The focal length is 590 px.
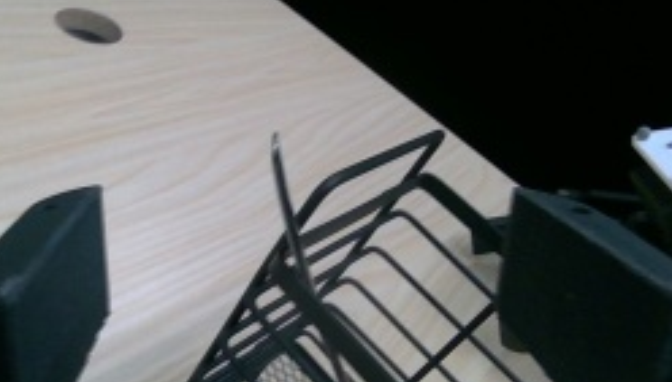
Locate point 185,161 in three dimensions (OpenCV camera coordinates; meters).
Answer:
(-0.092, -0.018, 0.350)

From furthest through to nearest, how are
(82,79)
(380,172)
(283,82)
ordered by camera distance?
(283,82)
(380,172)
(82,79)

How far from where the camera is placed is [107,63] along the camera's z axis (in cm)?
38.6

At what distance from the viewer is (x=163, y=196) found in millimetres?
319

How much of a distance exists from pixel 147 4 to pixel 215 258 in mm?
279

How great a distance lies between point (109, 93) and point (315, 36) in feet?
0.89

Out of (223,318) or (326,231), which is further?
(223,318)

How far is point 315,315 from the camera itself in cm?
12.6

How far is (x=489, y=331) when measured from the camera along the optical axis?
366 millimetres

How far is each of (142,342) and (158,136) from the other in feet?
0.49

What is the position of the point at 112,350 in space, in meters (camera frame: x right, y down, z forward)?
(-0.094, 0.067, 0.236)

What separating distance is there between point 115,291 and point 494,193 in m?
0.34

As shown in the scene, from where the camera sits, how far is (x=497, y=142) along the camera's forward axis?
1.37 meters

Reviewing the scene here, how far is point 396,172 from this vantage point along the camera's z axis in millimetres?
460

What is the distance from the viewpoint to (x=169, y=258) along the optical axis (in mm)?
288

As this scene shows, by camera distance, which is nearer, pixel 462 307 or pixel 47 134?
pixel 47 134

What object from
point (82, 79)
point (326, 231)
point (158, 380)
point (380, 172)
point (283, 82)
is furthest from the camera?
point (283, 82)

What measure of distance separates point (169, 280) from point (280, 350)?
71 millimetres

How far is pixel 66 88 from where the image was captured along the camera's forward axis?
34.8 cm

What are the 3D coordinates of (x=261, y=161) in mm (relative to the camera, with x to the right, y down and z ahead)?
(-50, -20, 387)

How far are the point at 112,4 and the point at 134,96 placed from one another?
0.13 metres

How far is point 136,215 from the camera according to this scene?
11.76 inches
